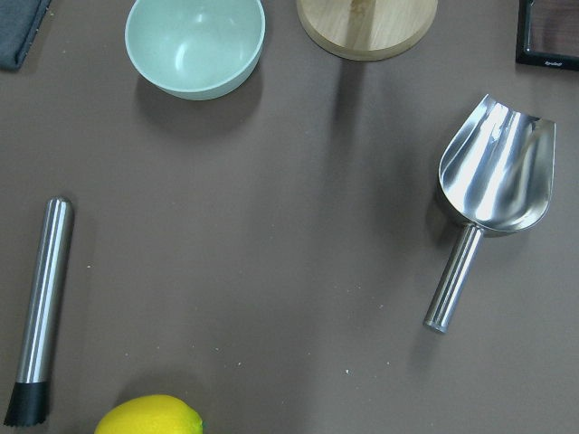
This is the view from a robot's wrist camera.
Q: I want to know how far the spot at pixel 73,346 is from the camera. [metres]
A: 0.392 m
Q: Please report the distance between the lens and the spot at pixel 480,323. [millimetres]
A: 375 mm
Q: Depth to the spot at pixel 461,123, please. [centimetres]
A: 41.7 cm
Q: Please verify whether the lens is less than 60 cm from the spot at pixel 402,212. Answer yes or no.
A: Yes
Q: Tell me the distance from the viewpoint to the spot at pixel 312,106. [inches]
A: 17.0 in
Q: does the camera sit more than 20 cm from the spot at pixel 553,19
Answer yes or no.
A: Yes
